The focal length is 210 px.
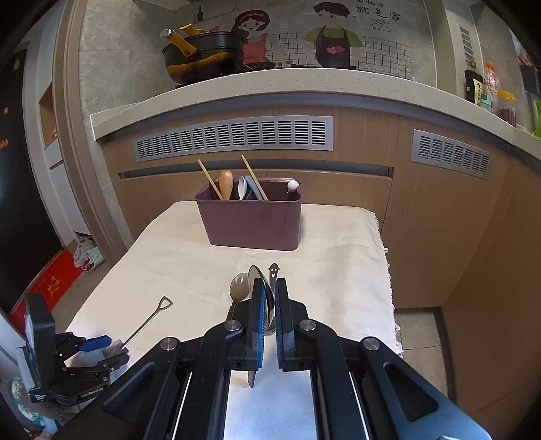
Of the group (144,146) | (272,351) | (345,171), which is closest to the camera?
(272,351)

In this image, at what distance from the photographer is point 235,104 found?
0.42 metres

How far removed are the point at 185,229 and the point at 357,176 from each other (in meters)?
0.43

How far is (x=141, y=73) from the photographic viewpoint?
2.032ft

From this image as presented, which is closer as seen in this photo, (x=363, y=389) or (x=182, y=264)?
(x=363, y=389)

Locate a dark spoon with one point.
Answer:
[253, 272]

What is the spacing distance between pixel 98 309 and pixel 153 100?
51.3 cm

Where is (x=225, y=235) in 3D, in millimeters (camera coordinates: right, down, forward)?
(-84, 11, 390)

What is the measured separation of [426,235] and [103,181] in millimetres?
1119

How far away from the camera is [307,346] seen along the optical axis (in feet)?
0.23

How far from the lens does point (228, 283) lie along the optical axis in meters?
0.33

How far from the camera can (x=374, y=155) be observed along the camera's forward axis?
412mm

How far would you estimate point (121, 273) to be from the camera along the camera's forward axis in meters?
0.35

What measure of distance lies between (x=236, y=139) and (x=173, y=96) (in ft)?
0.69

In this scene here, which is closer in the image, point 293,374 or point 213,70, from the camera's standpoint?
point 293,374

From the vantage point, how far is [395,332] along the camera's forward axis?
0.22 meters

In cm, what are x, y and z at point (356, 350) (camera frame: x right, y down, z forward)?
(3.2, 4.5, 6.3)

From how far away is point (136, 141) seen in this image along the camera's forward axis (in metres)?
0.52
